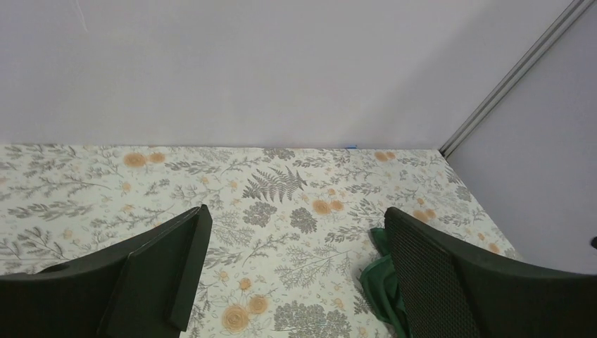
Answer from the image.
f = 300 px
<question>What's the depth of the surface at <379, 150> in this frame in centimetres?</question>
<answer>87.3 centimeters</answer>
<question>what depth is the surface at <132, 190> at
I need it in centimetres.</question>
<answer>54.3 centimeters</answer>
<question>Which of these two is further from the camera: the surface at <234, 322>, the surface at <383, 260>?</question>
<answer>the surface at <383, 260></answer>
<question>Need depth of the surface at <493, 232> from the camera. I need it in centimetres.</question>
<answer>78.9 centimeters</answer>
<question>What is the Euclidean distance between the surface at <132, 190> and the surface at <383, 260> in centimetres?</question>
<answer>47.1 centimeters</answer>
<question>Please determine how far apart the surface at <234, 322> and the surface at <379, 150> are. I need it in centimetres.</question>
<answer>60.7 centimeters</answer>
